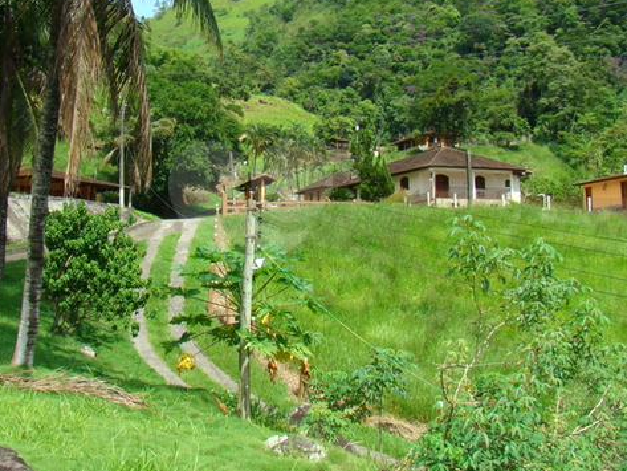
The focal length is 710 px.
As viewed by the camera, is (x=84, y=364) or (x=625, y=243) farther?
(x=625, y=243)

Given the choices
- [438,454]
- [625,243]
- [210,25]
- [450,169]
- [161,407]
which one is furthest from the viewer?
[450,169]

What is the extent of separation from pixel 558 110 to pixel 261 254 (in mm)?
70655

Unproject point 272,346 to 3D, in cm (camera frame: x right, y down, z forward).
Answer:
(-55, 148, 944)

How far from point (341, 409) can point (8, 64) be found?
813 centimetres

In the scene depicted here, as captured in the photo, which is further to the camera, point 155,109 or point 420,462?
point 155,109

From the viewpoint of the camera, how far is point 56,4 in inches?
371

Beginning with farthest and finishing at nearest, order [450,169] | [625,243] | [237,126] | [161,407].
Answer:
[237,126], [450,169], [625,243], [161,407]

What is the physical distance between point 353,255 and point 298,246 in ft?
6.63

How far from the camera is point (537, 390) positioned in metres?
7.82

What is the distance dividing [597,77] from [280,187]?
4454 centimetres

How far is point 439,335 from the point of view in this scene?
19872 millimetres

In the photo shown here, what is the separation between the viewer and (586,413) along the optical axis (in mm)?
8640

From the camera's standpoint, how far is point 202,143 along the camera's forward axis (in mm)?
50058

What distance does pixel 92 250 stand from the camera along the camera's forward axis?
14030 mm

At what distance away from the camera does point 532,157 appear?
68222 mm

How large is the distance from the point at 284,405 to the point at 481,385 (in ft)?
20.9

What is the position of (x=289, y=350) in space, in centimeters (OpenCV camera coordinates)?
(-34, 160, 989)

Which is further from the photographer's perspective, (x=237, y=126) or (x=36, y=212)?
(x=237, y=126)

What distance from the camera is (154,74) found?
53.8 metres

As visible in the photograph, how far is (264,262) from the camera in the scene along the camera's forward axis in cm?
1033

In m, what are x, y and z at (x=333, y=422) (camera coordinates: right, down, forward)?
(0.25, 2.48, 9.56)

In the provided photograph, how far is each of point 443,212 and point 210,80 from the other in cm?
4451
